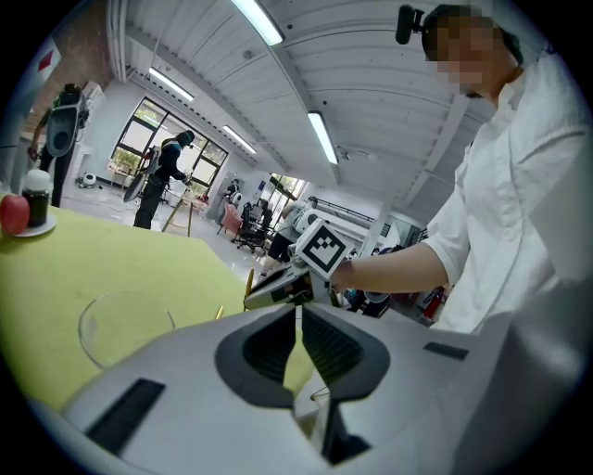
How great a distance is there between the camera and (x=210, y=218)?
4.031 metres

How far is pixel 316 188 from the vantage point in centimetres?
417.2

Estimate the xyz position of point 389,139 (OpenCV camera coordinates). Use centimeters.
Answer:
(139.6, -145.9, 162.9)

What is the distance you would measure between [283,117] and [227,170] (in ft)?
8.409

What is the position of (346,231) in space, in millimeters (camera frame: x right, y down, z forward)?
(1279, -124, 3522)

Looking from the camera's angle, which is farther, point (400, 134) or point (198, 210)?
point (198, 210)

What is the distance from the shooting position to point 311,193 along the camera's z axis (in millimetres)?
4208

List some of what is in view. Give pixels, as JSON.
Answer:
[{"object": "cup", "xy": [125, 326]}]

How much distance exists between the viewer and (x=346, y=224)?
3495 mm

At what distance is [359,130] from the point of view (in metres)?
1.769

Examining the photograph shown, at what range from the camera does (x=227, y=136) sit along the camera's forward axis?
3577 mm

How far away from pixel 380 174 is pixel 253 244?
10.872 feet

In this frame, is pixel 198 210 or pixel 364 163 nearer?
pixel 364 163

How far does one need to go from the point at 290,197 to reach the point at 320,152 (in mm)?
1649

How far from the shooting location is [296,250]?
196mm

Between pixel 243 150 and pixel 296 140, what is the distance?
7.009ft

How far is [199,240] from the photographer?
52.2cm

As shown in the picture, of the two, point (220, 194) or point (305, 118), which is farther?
point (220, 194)
